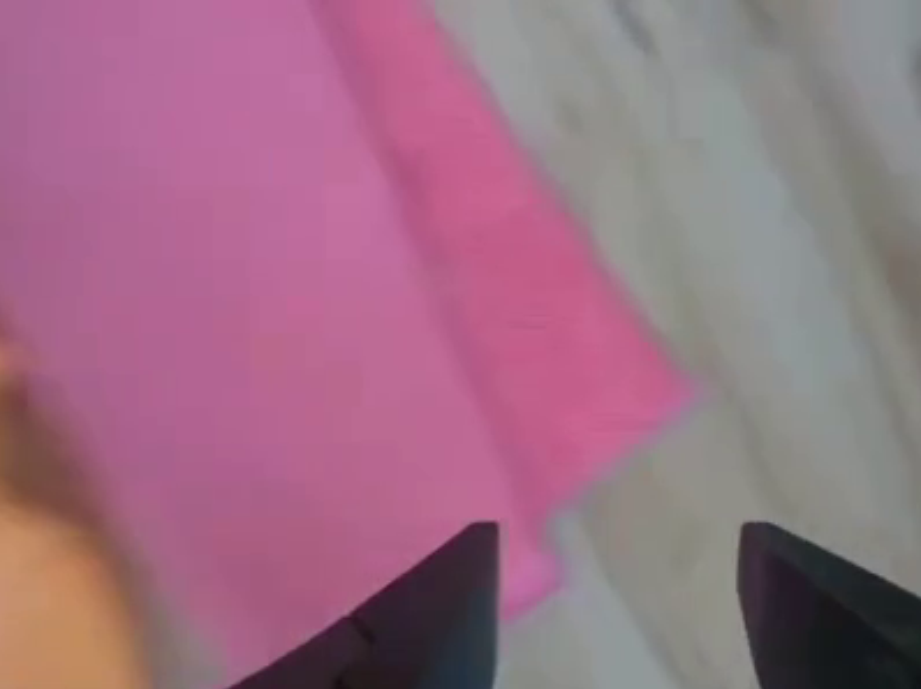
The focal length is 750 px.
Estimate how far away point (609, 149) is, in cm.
26.6
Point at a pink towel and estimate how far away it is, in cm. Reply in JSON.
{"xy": [348, 366], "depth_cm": 25.1}
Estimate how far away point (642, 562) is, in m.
0.28
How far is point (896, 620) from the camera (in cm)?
7.3
